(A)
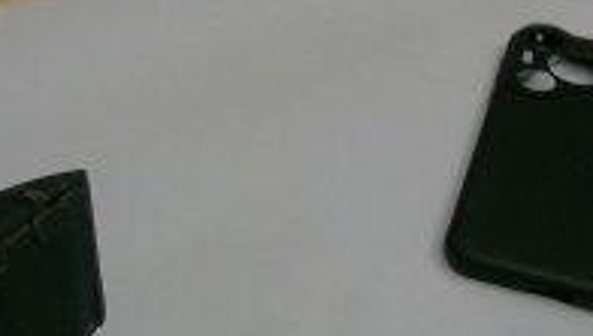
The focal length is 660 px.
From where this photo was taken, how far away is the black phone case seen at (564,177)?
252 mm
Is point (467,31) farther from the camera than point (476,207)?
yes
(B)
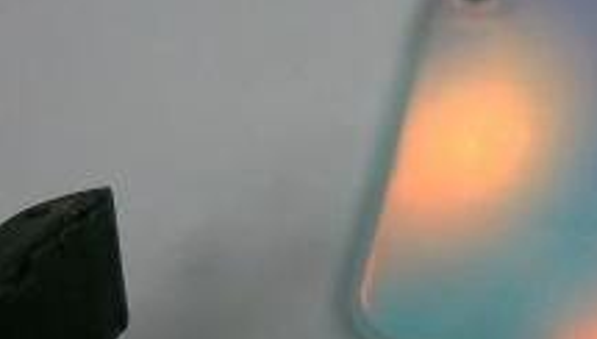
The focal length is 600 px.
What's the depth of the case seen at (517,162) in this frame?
168 mm
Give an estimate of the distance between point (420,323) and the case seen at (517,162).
56 mm
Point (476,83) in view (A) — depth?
315 mm
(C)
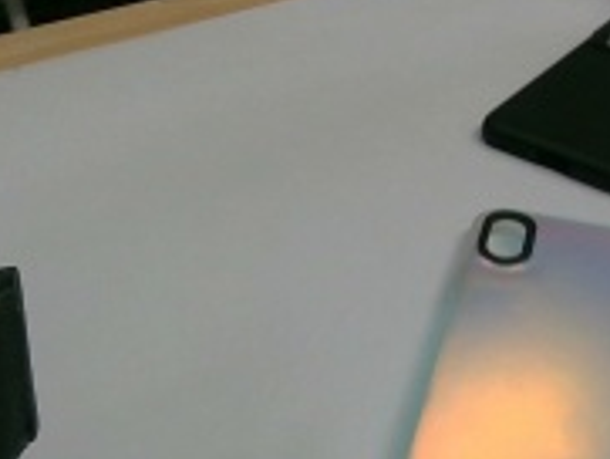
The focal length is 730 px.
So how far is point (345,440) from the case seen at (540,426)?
58 mm
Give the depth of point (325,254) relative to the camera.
274 mm
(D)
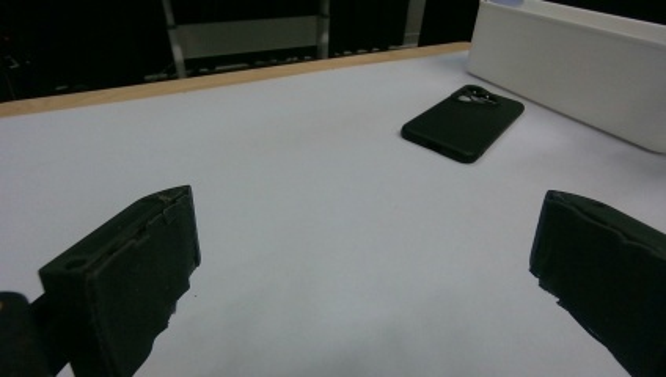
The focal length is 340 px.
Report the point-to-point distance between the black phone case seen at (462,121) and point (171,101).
308 mm
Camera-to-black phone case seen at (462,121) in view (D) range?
348 mm
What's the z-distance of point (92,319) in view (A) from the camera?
89 mm
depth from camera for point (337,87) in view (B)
187 mm
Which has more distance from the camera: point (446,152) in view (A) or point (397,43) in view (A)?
point (397,43) in view (A)
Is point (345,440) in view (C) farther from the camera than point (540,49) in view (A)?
no
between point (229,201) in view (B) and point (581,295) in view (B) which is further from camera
point (229,201) in view (B)
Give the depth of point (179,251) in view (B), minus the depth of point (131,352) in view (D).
99 mm
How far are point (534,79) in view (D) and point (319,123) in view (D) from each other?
270 mm
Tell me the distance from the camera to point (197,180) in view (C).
314 mm
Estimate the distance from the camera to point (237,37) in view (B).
202 mm
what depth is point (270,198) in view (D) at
249 mm
